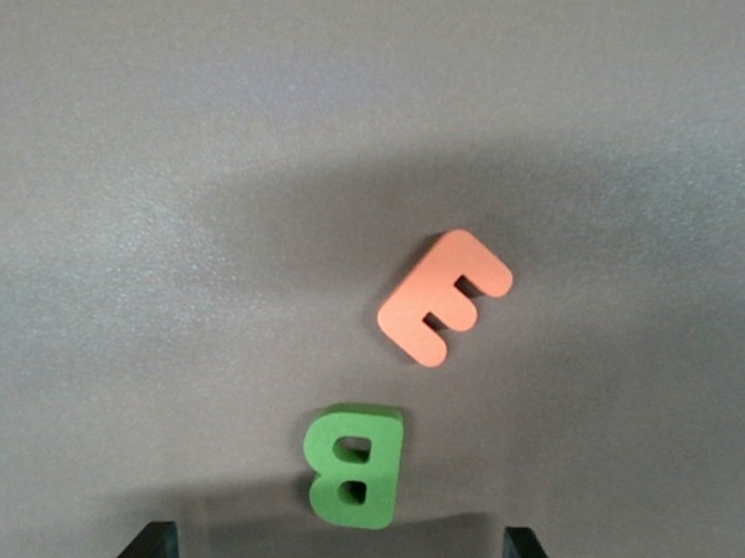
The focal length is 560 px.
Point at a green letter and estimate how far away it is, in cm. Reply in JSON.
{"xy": [353, 488], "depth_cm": 15.3}
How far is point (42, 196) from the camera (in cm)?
14.1
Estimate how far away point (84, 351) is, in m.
0.148
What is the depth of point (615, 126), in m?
0.139
